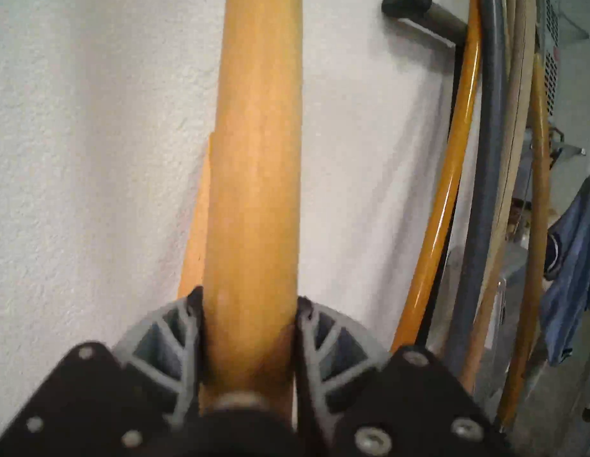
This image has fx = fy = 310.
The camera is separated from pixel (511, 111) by 0.397 m.
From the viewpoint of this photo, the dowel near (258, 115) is 0.090 m away.
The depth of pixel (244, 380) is 0.091 m.
